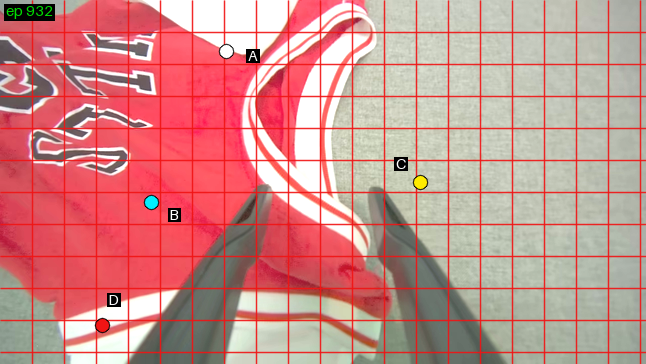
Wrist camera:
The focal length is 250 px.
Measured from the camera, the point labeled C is 0.14 m away.
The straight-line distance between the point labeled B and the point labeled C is 0.15 m.
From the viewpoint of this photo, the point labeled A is 0.15 m away.
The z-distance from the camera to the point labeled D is 0.11 m.
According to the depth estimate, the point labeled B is 0.13 m from the camera.
